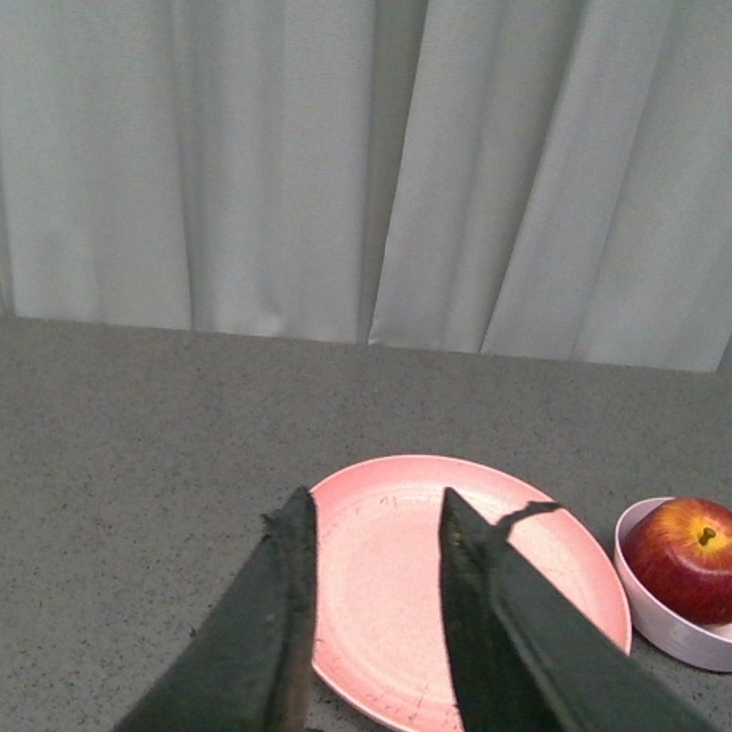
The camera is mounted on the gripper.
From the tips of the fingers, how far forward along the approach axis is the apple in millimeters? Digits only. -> 207
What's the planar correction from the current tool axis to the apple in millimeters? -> right by 228; down by 213
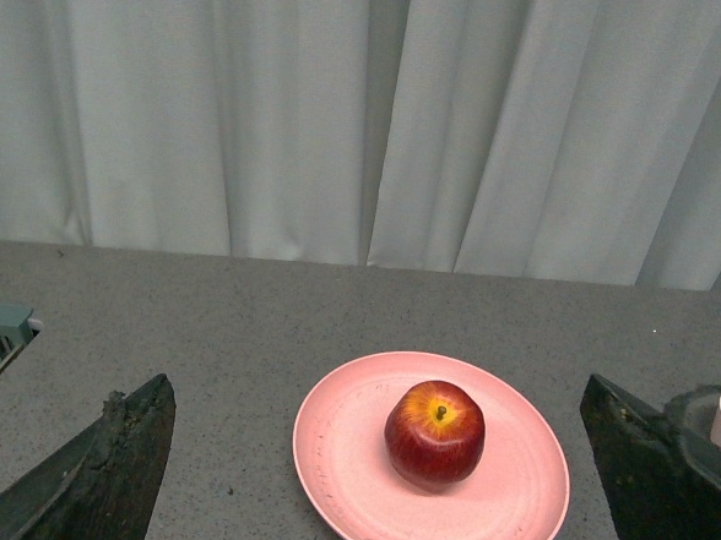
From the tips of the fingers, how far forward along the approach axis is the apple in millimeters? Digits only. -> 193
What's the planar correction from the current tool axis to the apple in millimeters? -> right by 72; down by 202
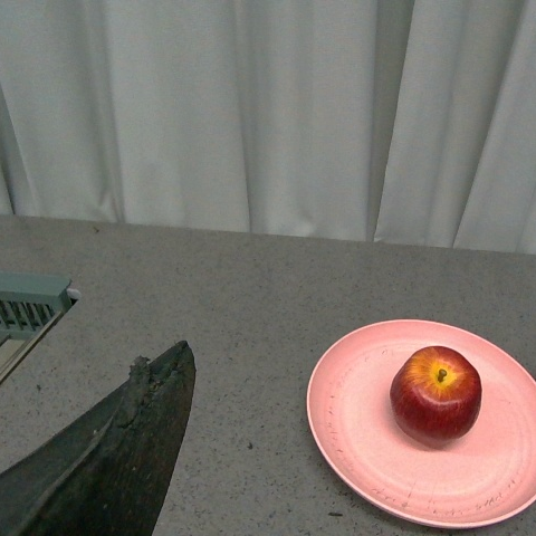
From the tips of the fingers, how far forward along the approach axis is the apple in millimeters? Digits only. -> 194
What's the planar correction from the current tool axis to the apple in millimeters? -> right by 75; down by 203
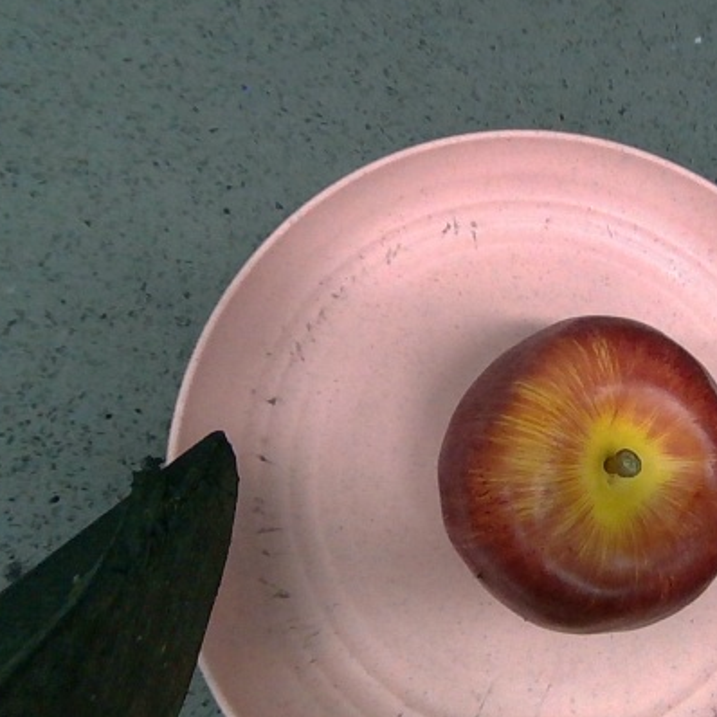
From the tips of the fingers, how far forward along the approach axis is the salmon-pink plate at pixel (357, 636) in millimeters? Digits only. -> 57
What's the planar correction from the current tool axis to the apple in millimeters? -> right by 21; down by 48
